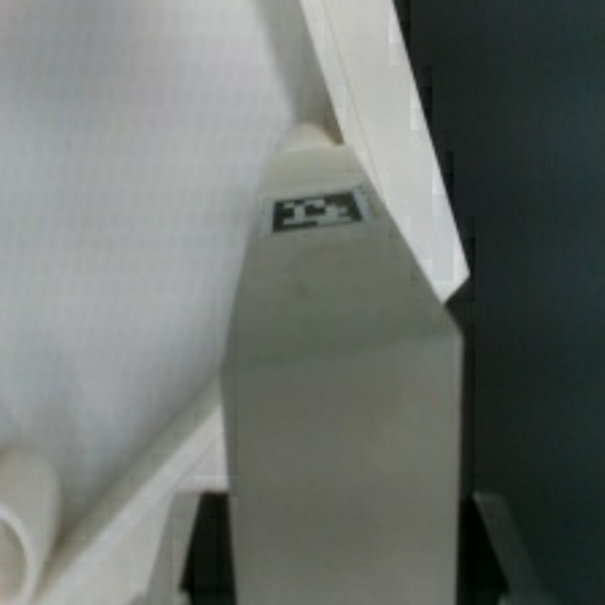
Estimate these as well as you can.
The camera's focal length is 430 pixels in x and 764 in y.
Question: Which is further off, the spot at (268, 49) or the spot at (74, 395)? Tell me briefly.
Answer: That's the spot at (74, 395).

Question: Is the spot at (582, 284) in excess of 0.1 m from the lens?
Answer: Yep.

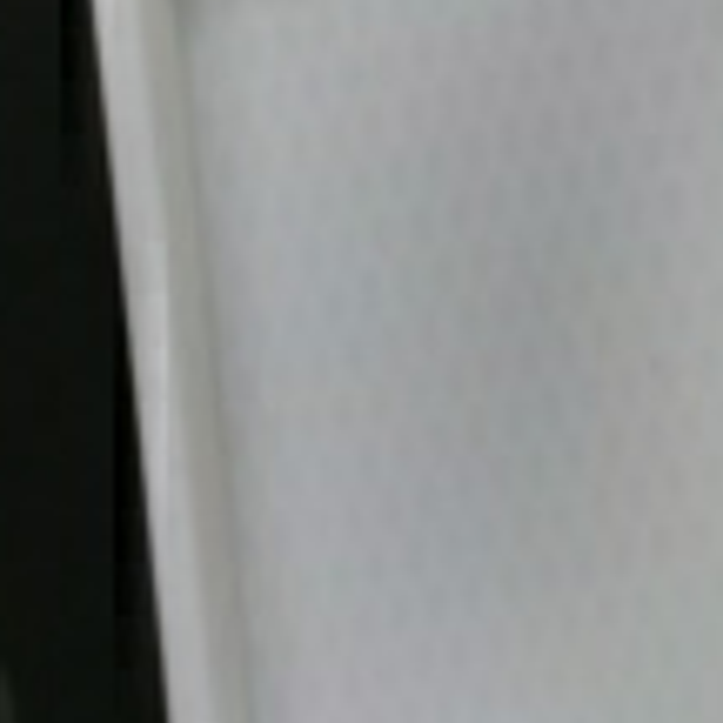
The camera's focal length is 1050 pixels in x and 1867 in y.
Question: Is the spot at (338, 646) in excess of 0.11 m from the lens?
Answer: Yep.

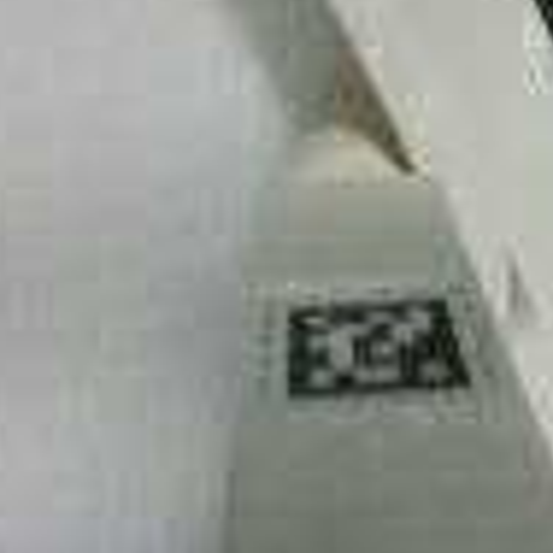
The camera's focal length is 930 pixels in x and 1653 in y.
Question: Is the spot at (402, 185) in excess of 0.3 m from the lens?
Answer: Nope.

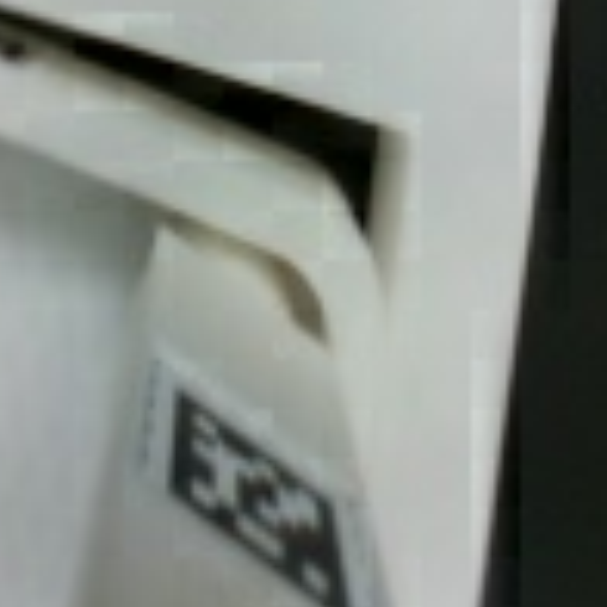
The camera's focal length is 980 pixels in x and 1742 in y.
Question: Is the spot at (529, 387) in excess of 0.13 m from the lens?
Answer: Yep.

